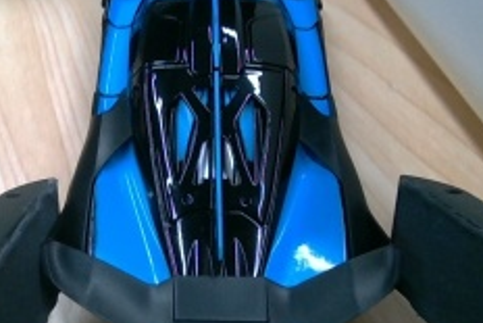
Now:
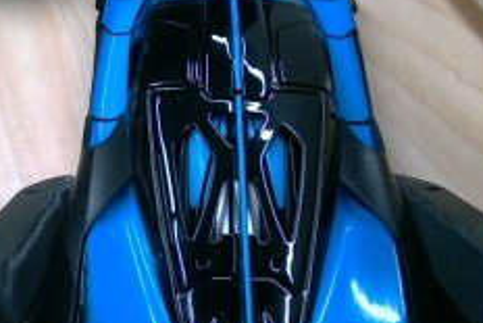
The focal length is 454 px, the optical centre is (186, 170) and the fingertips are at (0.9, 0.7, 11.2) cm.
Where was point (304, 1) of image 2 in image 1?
out of view
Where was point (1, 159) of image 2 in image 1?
out of view
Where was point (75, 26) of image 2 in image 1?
[51, 12]
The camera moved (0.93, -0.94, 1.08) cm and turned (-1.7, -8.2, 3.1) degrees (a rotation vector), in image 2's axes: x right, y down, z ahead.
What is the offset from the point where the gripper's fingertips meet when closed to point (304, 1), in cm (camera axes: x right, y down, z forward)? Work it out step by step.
Same point in image 1: out of view, so can't triangulate
Estimated depth ~ 9.4 cm
Right of the camera = (x - centre x) * depth / focal length = (304 - 186) * 9.4 / 454 = 2.4 cm
Down from the camera = (y - centre y) * depth / focal length = (1 - 170) * 9.4 / 454 = -3.5 cm
Offset = (right, down, depth) - fingertips = (2.4, -3.5, 9.4) - (0.9, 0.7, 11.2) = (1.5, -4.2, -1.8) cm
Between the fingers? no
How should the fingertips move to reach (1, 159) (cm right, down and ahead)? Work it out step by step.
Same point in image 1: out of view, so can't triangulate
Estimated depth ~ 13.8 cm
Right of the camera = (x - centre x) * depth / focal length = (1 - 186) * 13.8 / 454 = -5.6 cm
Down from the camera = (y - centre y) * depth / focal length = (159 - 170) * 13.8 / 454 = -0.3 cm
Offset = (right, down, depth) - fingertips = (-5.6, -0.3, 13.8) - (0.9, 0.7, 11.2) = (-6.5, -1.0, 2.6) cm
Between the fingers? no
